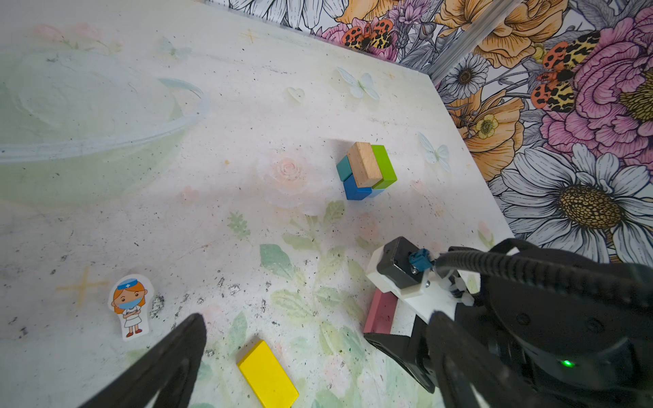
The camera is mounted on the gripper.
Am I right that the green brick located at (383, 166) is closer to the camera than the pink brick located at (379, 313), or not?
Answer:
No.
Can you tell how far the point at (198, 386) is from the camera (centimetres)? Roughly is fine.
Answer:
21 centimetres.
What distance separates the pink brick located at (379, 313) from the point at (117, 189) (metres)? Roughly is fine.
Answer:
0.33 metres.
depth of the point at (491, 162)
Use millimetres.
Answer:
673 millimetres.
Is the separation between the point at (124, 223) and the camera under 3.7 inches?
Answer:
No.
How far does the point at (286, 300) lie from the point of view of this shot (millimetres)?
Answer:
271 millimetres.
